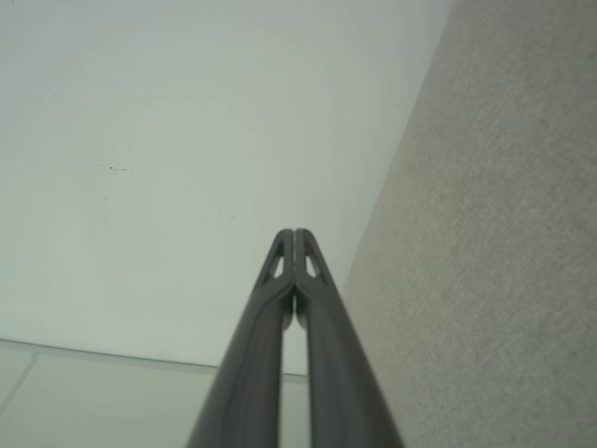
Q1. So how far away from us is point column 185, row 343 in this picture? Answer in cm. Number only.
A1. 101.3

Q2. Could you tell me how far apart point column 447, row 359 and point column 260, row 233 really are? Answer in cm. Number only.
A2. 55.8

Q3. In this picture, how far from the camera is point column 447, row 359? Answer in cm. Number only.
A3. 22.7

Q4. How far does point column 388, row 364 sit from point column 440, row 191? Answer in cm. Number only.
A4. 18.7

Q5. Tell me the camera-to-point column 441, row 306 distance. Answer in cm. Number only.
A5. 24.1

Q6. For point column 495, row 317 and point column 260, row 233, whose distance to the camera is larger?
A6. point column 260, row 233

